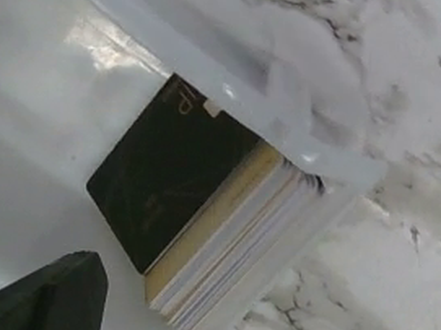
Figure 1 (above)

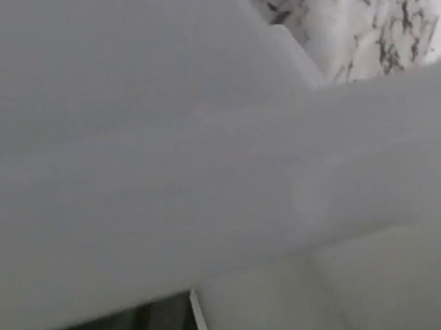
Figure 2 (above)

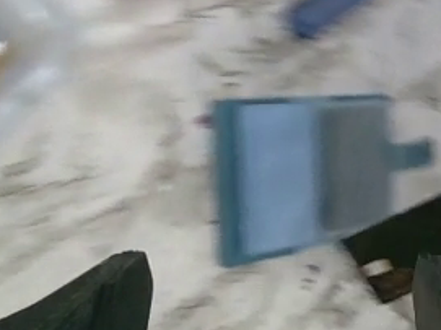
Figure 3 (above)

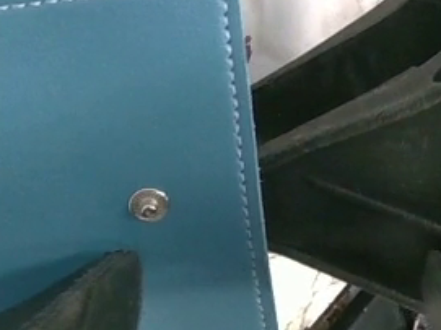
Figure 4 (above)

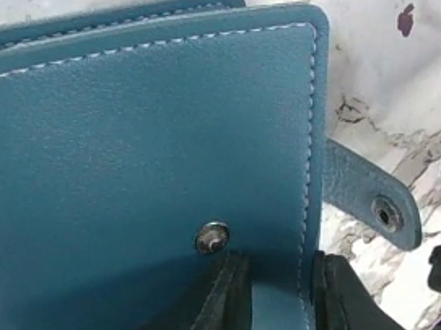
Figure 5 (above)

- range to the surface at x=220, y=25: 11.9 cm
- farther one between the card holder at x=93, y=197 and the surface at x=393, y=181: the surface at x=393, y=181
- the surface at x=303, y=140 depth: 13.5 cm
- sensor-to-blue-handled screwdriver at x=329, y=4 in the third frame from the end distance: 42.2 cm
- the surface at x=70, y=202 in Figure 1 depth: 31.3 cm
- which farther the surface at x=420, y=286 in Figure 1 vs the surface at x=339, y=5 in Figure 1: the surface at x=420, y=286 in Figure 1
